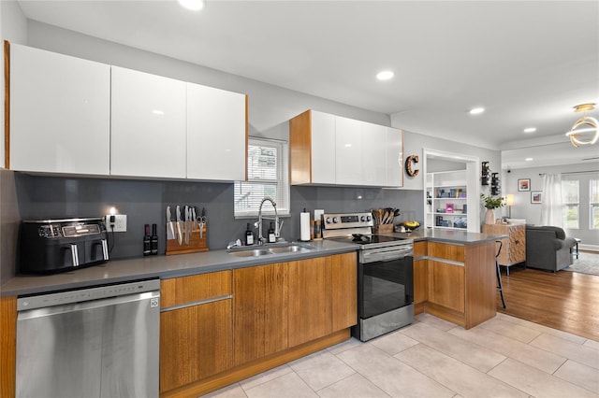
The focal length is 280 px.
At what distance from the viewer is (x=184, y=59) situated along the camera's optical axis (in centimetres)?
241

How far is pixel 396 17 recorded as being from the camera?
1858 mm

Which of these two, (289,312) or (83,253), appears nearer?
(83,253)

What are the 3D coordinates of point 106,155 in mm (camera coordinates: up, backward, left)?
(291, -1839, 1292)

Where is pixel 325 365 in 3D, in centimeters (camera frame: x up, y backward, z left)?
(-137, -226, -21)

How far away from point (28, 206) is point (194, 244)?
110 centimetres

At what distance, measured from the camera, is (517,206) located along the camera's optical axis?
912 centimetres

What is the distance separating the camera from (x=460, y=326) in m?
2.97

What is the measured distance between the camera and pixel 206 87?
2.20 m

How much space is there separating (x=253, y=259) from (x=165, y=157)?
100 cm

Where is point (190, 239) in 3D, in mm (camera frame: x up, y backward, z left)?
(-347, -2344, 929)

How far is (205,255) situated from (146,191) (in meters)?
0.71

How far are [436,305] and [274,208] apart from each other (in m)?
2.25

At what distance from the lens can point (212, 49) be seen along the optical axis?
227cm

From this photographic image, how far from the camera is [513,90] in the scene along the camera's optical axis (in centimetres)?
308

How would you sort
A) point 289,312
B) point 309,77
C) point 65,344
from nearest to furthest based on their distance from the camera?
1. point 65,344
2. point 289,312
3. point 309,77

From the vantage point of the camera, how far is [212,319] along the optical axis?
1876 millimetres

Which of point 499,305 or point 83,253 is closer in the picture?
point 83,253

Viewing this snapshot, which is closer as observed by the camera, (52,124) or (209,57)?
(52,124)

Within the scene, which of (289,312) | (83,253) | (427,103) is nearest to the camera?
(83,253)

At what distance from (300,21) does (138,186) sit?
68.8 inches

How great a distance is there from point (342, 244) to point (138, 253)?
5.86 feet

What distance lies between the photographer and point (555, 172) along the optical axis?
8.21 m
